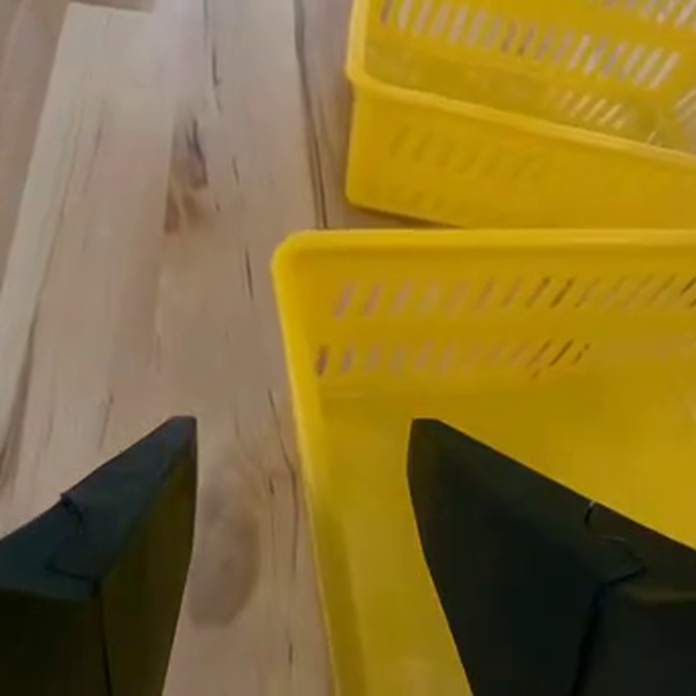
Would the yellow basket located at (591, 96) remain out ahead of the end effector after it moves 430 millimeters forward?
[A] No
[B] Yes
A
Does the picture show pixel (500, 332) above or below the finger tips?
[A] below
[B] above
B
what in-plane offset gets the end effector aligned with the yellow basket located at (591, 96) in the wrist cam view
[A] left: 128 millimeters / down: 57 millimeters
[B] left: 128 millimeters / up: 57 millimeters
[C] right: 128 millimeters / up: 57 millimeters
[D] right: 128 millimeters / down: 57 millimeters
C
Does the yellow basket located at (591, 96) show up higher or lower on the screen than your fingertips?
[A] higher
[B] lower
A
